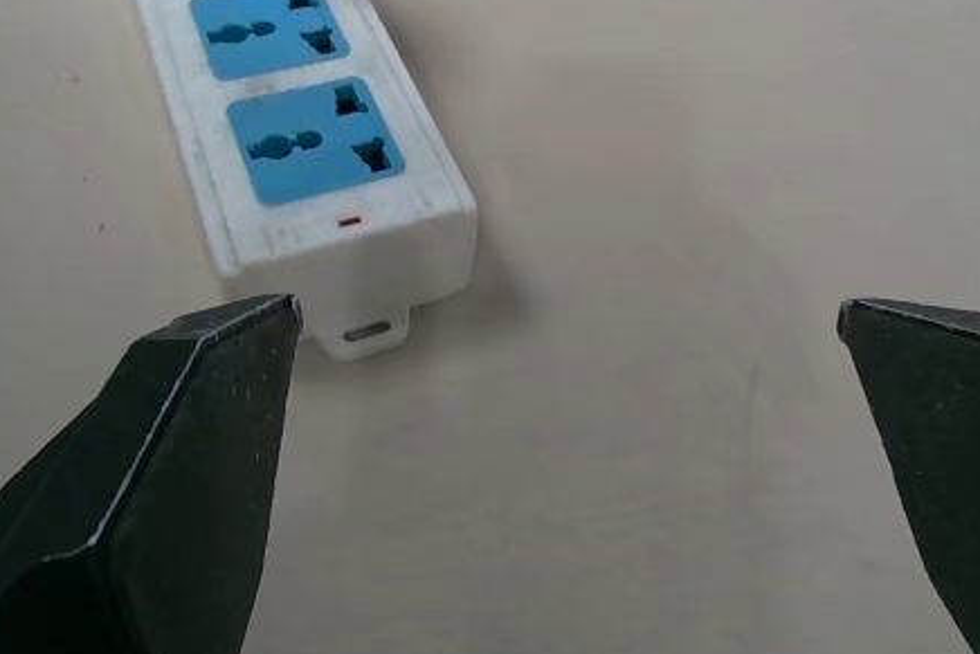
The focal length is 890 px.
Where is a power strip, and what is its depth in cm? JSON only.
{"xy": [331, 194], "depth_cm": 18.4}
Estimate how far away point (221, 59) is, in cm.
20.9
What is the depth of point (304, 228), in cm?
17.8
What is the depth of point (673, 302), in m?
0.22
